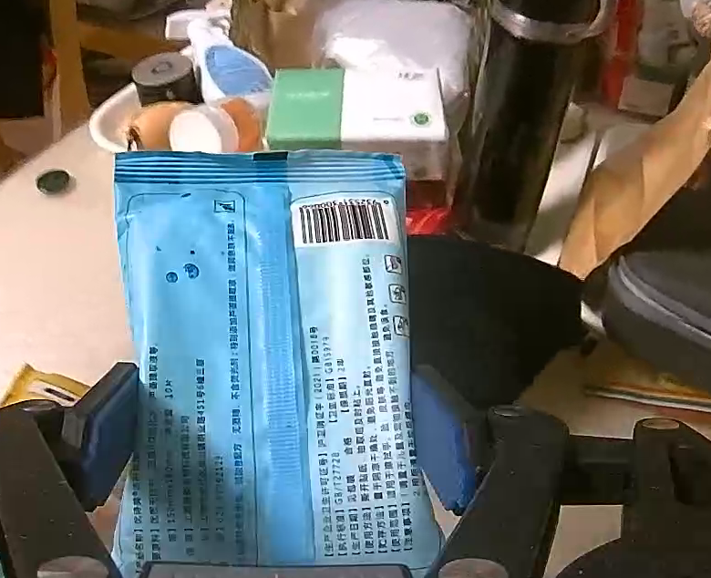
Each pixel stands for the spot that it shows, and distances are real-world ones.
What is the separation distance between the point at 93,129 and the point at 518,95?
38.2 cm

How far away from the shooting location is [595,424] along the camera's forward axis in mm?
425

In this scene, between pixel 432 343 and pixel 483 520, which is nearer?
pixel 483 520

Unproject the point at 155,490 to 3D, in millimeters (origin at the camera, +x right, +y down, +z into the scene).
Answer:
(-39, 41, 128)

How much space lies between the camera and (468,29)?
61.5cm

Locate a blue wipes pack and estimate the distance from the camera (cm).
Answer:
(266, 339), 14.2 cm

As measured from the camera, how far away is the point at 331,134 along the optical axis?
484 mm

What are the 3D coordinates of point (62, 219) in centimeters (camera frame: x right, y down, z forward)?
(-24.0, -5.5, 52.5)

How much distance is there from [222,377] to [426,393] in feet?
0.138

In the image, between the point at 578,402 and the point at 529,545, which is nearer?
the point at 529,545

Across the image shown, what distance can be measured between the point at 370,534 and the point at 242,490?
2.6 centimetres

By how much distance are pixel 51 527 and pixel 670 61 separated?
0.897 meters

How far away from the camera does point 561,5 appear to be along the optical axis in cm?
36.5

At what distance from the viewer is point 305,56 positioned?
0.606 m

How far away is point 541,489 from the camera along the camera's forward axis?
0.077m

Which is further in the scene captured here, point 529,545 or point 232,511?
point 232,511

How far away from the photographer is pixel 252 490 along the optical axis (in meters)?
0.129

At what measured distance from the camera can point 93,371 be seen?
0.425 meters
